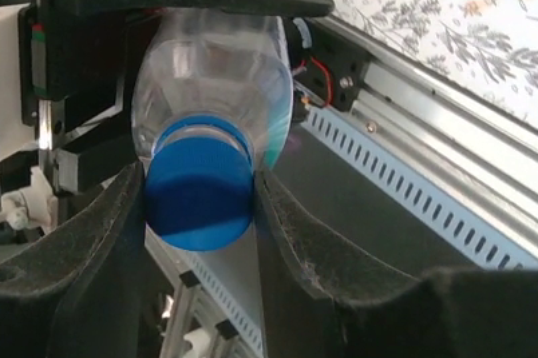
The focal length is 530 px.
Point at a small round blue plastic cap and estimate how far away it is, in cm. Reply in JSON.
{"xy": [200, 176], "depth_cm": 13.4}
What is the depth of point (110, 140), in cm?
22.1
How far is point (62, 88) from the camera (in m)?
0.207
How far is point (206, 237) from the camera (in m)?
0.140
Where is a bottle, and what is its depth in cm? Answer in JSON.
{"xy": [214, 87], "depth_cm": 17.2}
